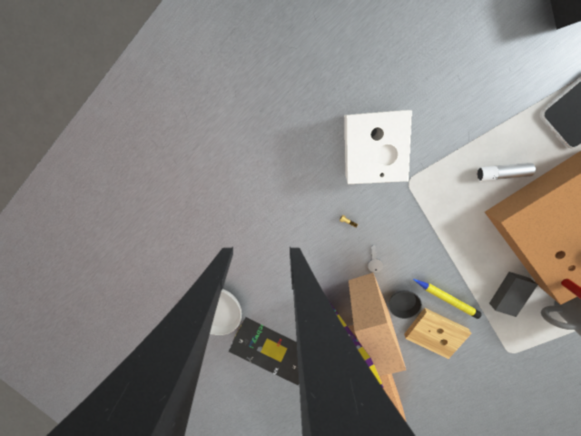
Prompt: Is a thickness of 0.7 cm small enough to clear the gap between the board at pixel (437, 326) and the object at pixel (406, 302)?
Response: Yes

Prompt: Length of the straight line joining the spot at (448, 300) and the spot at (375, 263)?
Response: About 14.4 cm

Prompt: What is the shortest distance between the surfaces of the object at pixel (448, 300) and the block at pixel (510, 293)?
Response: About 2.1 cm

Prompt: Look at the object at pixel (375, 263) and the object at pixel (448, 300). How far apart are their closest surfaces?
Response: About 5.7 cm

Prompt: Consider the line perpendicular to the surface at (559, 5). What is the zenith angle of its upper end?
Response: About 90°

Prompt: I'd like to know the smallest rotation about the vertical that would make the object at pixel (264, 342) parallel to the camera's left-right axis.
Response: About 27°

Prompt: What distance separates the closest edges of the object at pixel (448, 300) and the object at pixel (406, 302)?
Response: About 1.5 cm

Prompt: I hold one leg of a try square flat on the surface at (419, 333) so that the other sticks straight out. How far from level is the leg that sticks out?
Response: About 90°

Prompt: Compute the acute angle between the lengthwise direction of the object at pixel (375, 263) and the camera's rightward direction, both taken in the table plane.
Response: About 65°

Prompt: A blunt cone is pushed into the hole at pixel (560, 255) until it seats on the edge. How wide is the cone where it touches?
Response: About 1.4 cm

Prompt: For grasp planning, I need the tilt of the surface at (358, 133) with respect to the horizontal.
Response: About 0°

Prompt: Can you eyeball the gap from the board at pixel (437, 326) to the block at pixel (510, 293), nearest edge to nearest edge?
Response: About 6.3 cm

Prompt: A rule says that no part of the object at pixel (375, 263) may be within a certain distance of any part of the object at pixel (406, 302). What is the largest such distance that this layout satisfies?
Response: About 4.9 cm

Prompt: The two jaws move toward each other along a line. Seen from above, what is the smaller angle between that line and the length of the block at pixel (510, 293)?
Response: About 75°

